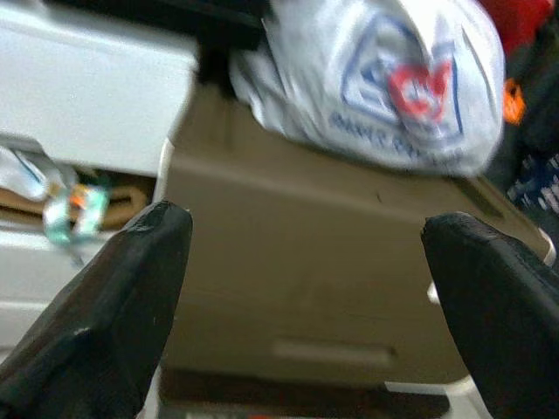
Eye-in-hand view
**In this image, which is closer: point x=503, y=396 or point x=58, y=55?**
Point x=503, y=396

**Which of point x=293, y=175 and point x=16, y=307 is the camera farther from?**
Point x=16, y=307

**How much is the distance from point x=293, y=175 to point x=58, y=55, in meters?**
Around 0.280 metres

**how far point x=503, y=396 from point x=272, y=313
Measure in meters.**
Around 0.271 metres

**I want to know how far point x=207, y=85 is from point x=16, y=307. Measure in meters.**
Around 0.499 metres

